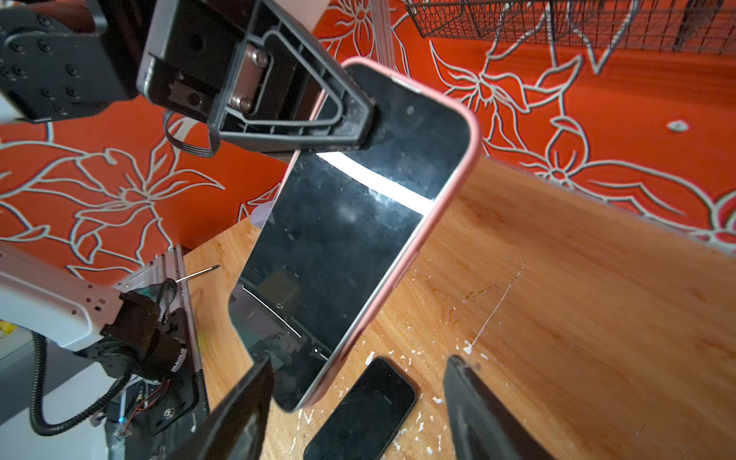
**Question:** i need the depth for the pink phone case seen at (x=438, y=206)
a) 5 centimetres
b) 3 centimetres
c) 9 centimetres
d) 2 centimetres
**Answer:** c

**Question:** Which object lies further away from the lens, the spot at pixel (x=339, y=334) or the spot at pixel (x=638, y=414)?
a) the spot at pixel (x=638, y=414)
b) the spot at pixel (x=339, y=334)
**Answer:** a

**Question:** I'd like the distance from the camera to the spot at pixel (x=331, y=207).
a) 12 centimetres
b) 21 centimetres
**Answer:** a

**Question:** Measure how far the spot at pixel (x=150, y=61) and the pink phone case seen at (x=438, y=206) are from each other.
a) 14 centimetres
b) 6 centimetres
c) 9 centimetres
**Answer:** a

**Question:** Tell me how far into the scene the spot at pixel (x=644, y=45) sits, measured from the camera.
a) 17 centimetres
b) 36 centimetres
**Answer:** b

**Question:** Which object lies further away from the lens, the spot at pixel (x=150, y=61) or the spot at pixel (x=95, y=17)?
a) the spot at pixel (x=95, y=17)
b) the spot at pixel (x=150, y=61)
**Answer:** a

**Question:** How far is the spot at pixel (x=597, y=76) from me, looking through this camera?
a) 25 centimetres
b) 41 centimetres
**Answer:** b

